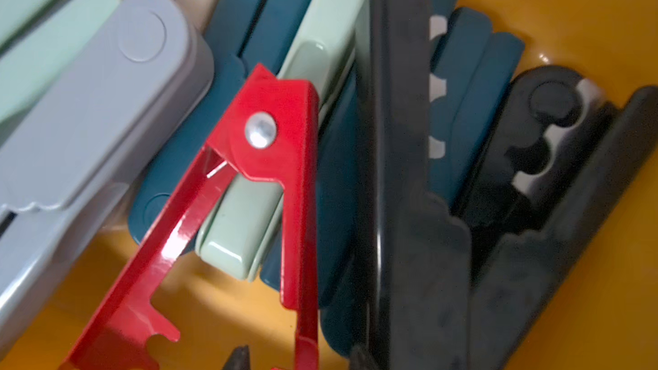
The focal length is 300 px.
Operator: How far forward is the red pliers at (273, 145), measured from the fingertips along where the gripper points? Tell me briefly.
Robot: 22 millimeters.
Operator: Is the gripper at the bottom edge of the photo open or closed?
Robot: Open
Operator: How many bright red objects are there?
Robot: There is one bright red object.
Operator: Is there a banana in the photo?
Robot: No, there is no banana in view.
